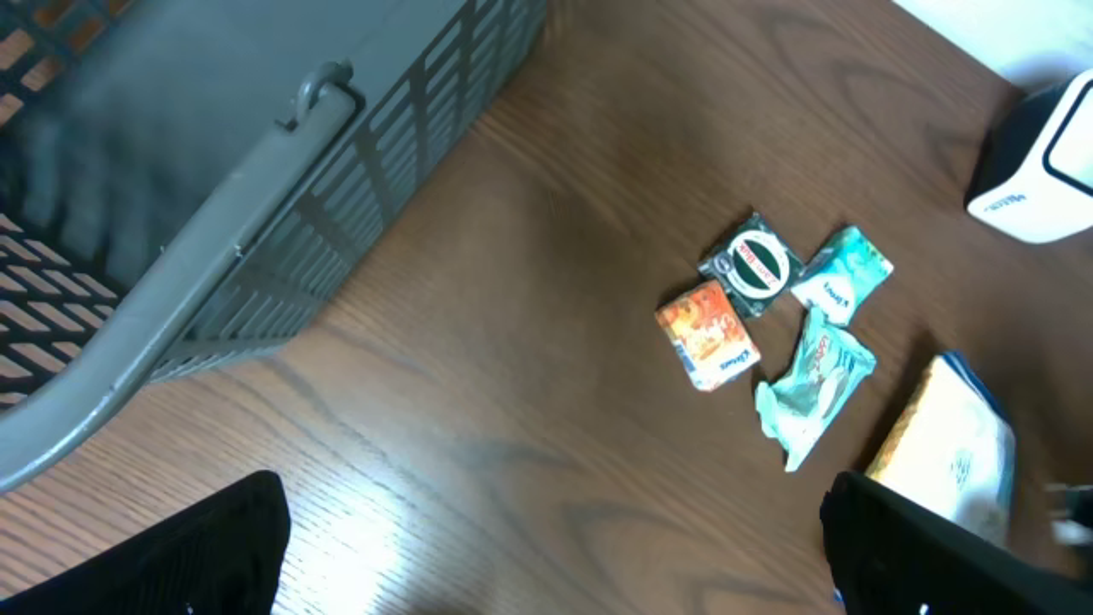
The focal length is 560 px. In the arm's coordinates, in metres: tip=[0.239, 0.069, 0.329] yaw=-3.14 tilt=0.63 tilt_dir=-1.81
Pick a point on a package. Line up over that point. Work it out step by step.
Package: pixel (798, 404)
Spot straight below the gripper: (472, 416)
Gap right in the image: about 0.257 m
Gap up in the image: about 0.013 m
Image right, in the arm's axes = (cos(yaw), sin(yaw)) = (cos(-3.14), sin(-3.14)) = (-1.000, -0.002)
Image up, in the arm's axes = (-sin(yaw), cos(yaw)) = (0.002, -1.000)
Move = gap right * image right + gap up * image up = 0.257 * (-1.000, -0.002) + 0.013 * (0.002, -1.000) = (-0.257, -0.014) m
Goal = tip + move = (0.239, 0.069) + (-0.257, -0.014) = (-0.018, 0.055) m
Distance to move = sqrt((-0.257)^2 + (-0.014)^2) = 0.257 m
Already lined up (within 0.02 m)? 0.257 >= 0.02, so no
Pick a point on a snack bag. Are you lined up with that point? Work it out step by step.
Snack bag: pixel (847, 270)
Spot straight below the gripper: (472, 416)
Gap right in the image: about 0.298 m
Gap up in the image: about 0.121 m
Image right, in the arm's axes = (cos(yaw), sin(yaw)) = (cos(-3.14), sin(-3.14)) = (-1.000, -0.002)
Image up, in the arm's axes = (-sin(yaw), cos(yaw)) = (0.002, -1.000)
Move = gap right * image right + gap up * image up = 0.298 * (-1.000, -0.002) + 0.121 * (0.002, -1.000) = (-0.298, -0.122) m
Goal = tip + move = (0.239, 0.069) + (-0.298, -0.122) = (-0.059, -0.053) m
Distance to move = sqrt((-0.298)^2 + (-0.122)^2) = 0.322 m
Lined up (within 0.02 m)? 0.322 >= 0.02, so no
